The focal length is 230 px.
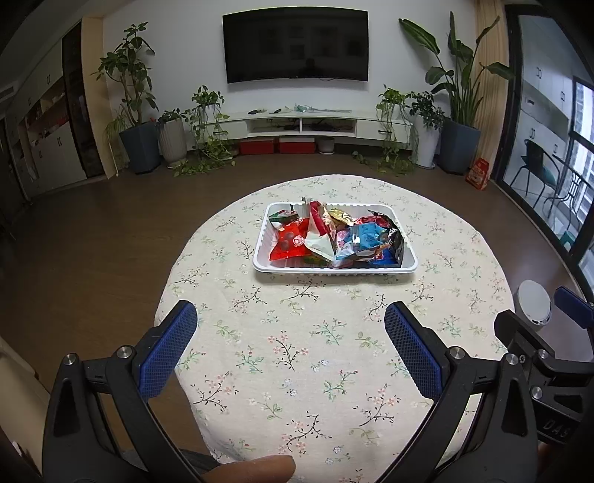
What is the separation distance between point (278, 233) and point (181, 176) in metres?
1.992

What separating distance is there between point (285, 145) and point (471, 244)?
1.996m

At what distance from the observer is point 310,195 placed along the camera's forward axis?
59.8 cm

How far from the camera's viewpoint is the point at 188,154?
7.234ft

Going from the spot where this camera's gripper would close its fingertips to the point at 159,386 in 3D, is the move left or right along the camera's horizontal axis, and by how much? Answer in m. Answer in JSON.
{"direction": "left", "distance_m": 0.054}

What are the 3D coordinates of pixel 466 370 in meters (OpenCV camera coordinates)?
(0.066, 0.050, 0.057)

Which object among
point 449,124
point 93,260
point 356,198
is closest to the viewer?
point 356,198

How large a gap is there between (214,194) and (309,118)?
116.0 cm

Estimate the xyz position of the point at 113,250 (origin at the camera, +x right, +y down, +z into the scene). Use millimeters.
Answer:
(-1236, 87, 1268)

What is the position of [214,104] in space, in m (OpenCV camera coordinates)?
(-0.751, -1.324, 1.925)

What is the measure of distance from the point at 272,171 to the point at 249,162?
328mm

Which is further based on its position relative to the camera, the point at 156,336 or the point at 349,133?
the point at 349,133

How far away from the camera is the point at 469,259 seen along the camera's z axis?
0.392 meters

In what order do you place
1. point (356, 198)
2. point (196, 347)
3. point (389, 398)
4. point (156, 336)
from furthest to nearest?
point (356, 198), point (196, 347), point (389, 398), point (156, 336)

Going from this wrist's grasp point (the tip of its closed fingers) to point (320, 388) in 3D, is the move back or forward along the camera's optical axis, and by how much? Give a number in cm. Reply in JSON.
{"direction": "forward", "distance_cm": 11.2}

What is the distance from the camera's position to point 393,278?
0.374 meters

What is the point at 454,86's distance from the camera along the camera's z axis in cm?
145.1

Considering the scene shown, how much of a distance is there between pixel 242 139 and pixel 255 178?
59.8cm

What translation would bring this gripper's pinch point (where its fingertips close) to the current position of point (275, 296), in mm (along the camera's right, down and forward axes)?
(-24, 57, 230)

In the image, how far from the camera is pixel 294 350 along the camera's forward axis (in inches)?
11.30

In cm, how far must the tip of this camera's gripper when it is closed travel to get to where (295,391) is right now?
18.9

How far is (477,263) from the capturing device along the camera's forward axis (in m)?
0.380

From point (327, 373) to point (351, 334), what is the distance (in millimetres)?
70

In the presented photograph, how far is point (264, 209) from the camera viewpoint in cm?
55.7

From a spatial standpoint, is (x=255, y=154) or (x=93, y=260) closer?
(x=93, y=260)

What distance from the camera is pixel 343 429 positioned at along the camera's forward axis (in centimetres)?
19.5
